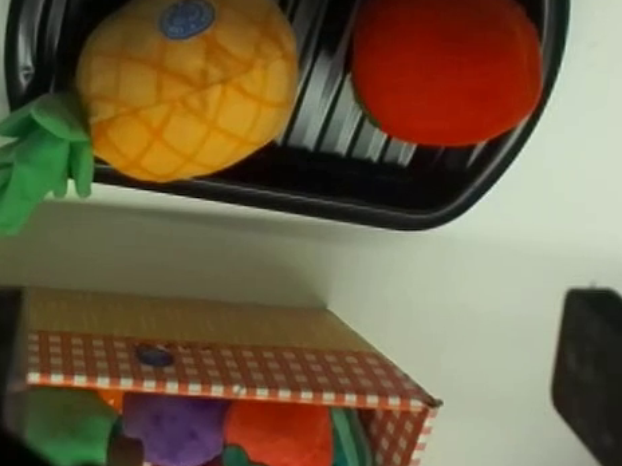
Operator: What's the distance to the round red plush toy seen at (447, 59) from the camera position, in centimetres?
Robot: 43 centimetres, roughly.
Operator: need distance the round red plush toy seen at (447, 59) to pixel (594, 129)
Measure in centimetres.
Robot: I get 16 centimetres.
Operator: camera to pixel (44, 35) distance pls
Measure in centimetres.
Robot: Roughly 43 centimetres from the viewpoint.
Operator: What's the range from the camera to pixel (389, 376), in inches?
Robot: About 20 inches.
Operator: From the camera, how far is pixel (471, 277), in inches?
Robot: About 23 inches.
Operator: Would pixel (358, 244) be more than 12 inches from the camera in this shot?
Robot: Yes
